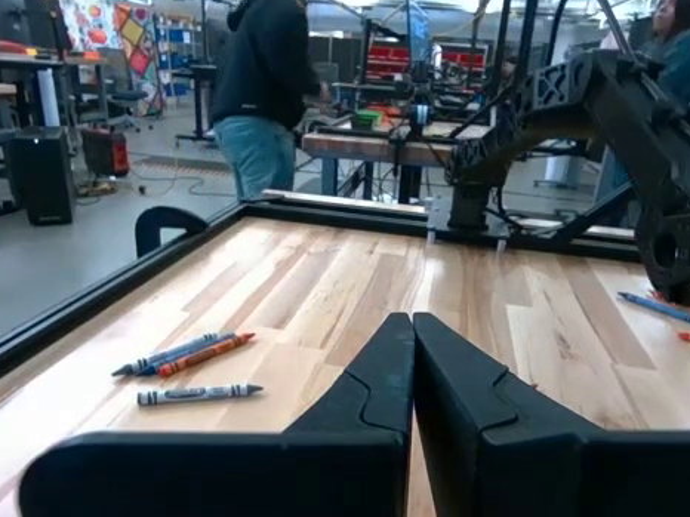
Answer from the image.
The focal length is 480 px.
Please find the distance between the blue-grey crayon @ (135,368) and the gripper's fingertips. Roughly 354 mm.
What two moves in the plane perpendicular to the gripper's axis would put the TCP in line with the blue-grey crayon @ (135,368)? Left by 203 mm; down by 165 mm.
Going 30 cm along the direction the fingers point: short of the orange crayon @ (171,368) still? No.
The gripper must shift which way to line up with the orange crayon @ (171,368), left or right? Left.
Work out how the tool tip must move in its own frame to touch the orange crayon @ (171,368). Left by 177 mm; down by 168 mm; forward by 243 mm.
